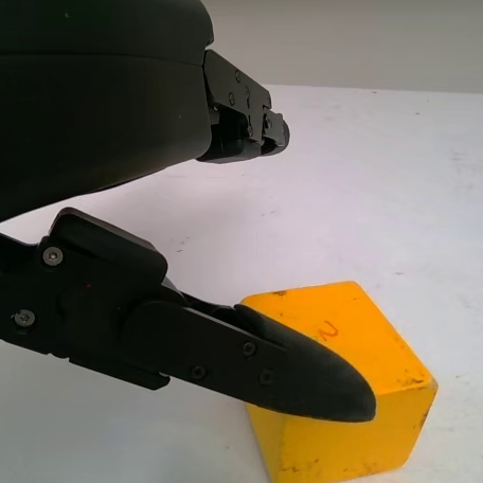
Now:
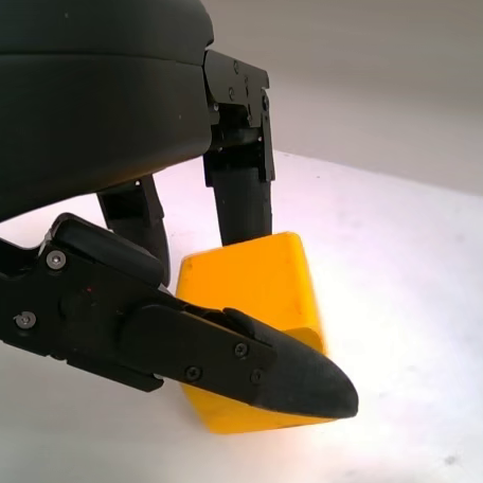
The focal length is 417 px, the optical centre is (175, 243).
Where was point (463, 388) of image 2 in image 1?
out of view
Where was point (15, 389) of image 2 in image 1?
[130, 426]
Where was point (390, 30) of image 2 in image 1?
out of view
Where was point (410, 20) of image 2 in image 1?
out of view
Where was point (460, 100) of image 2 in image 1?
out of view
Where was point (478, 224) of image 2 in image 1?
out of view
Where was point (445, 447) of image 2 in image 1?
out of view
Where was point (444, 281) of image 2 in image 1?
out of view
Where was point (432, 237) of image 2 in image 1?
out of view
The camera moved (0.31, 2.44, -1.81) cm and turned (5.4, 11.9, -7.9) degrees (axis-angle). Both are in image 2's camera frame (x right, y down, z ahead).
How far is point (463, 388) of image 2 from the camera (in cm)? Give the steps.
Match in image 1: out of view, so can't triangulate
Depth by eye: about 20.6 cm
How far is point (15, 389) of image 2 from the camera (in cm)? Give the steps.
Match in image 1: (130, 426)
Lens distortion: small
With the camera's turn undone = (130, 426) rotated by (-5.4, -11.9, 7.9) degrees = (4, 471)
Disparity in y = 471 - 389 = 82 px
Pixels from centre = 471 - 243 = 228 px
Depth = (focal length * move down - pixels from centre * move ahead) / disparity = (417 * 2.44 - 228 * (-1.81)) / 82 = (1017.48 - (-412.68)) / 82 = 1430.16 / 82 = 17.4 cm
